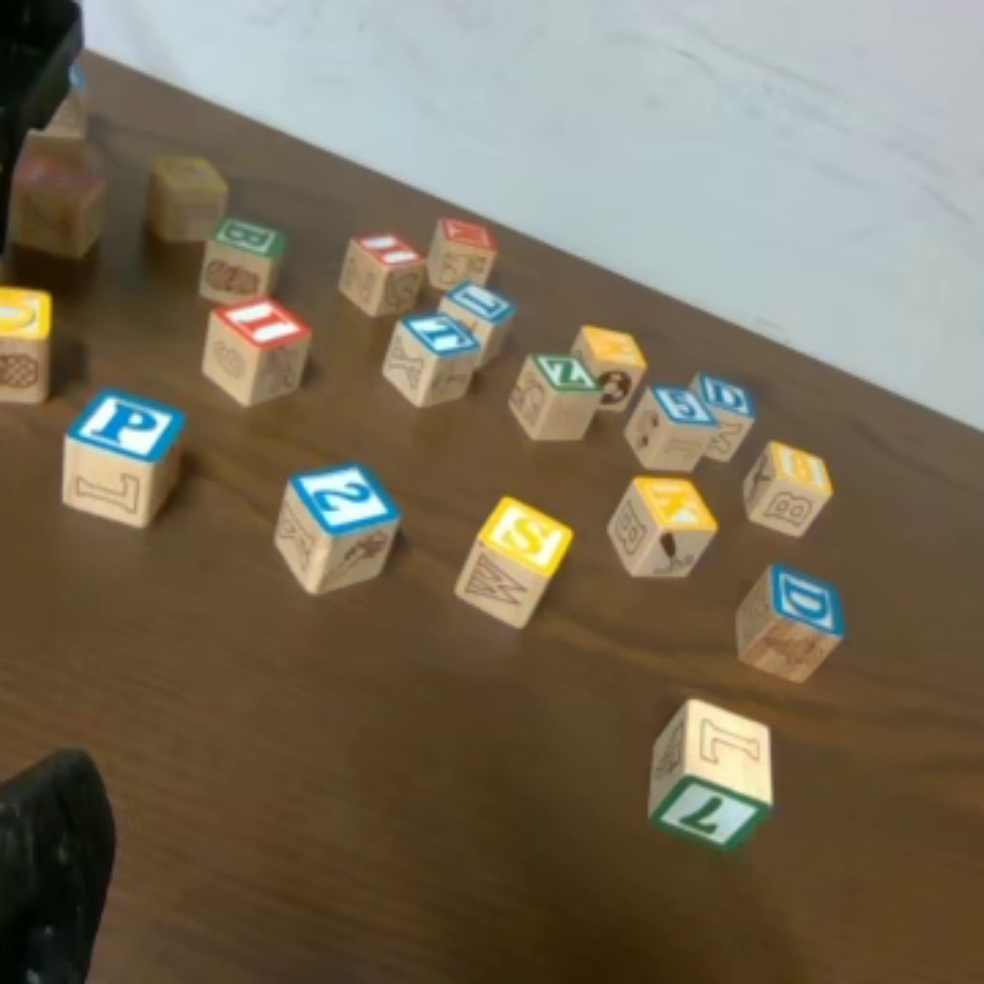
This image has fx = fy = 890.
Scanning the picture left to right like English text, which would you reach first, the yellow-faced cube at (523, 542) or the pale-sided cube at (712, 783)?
the yellow-faced cube
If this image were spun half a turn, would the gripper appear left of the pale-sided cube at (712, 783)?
no
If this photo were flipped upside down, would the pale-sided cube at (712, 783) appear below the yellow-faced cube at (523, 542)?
no
